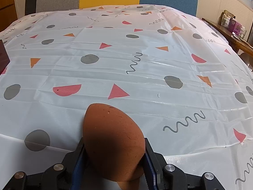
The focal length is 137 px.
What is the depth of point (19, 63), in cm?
20.9
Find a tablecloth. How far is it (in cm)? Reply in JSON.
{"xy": [137, 73], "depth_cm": 19.7}
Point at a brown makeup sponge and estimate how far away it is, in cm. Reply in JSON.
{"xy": [112, 142], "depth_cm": 9.5}
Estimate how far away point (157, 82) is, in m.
0.19
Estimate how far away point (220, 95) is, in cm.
17.6
